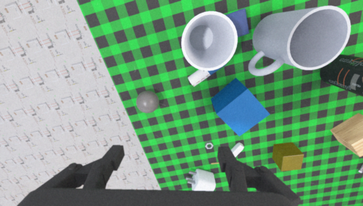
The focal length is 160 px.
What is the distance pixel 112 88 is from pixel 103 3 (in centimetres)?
96.6

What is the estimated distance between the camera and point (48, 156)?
142.6 cm

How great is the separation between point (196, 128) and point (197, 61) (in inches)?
7.03

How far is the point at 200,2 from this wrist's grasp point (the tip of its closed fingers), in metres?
0.244

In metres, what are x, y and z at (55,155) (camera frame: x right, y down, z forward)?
(-1.080, 0.447, 1.418)

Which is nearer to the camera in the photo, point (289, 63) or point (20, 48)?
point (289, 63)

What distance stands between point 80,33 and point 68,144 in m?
0.904

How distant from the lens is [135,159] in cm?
143.1

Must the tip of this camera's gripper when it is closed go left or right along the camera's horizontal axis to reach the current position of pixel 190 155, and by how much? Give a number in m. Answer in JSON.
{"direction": "right", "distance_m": 0.029}

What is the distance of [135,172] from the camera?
1.497 m

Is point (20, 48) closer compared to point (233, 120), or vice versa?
point (233, 120)

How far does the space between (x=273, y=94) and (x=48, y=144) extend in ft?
5.552

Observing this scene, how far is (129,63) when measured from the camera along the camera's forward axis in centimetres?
30.6

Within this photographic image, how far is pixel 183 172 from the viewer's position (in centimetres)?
41.8

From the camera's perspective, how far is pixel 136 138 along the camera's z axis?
1.341 m

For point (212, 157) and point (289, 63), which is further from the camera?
point (212, 157)

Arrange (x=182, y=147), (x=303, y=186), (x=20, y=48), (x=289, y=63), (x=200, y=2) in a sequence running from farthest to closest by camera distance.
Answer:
(x=20, y=48) → (x=303, y=186) → (x=182, y=147) → (x=200, y=2) → (x=289, y=63)

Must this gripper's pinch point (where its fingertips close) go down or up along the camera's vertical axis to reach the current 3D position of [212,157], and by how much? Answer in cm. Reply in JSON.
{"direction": "down", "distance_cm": 9.5}

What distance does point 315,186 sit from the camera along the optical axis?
437 mm

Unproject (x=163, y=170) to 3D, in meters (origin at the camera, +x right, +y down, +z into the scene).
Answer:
(-0.046, 0.172, 0.417)

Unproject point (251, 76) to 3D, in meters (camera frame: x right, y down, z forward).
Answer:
(0.133, -0.050, 0.314)

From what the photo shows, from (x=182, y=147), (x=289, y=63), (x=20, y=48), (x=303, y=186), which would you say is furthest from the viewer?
(x=20, y=48)

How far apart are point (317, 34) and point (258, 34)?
0.074 meters

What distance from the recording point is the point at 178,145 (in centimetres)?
38.3

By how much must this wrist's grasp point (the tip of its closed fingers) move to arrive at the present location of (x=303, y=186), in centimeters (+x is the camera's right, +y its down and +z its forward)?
(32.9, 18.3, 31.0)

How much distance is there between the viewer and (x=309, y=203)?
46.6cm

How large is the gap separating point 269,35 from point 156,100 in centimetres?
20.5
